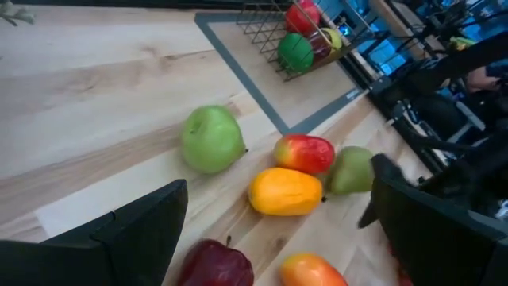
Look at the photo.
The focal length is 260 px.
Q: The dark red apple at [217, 266] is the target. How far do I shift sideways and vertically to align, in centimeters? Return JSON. Positive means left and down.
A: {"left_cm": 4.1, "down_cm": 10.7}
Q: Current distance from fingertips to the red fruit at [304, 152], in centimeters? Return JSON.
A: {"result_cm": 24.9}
Q: From where this photo was taken, how far away is the dark red apple at [217, 266], in centimeters? Return JSON.
A: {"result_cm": 20.6}
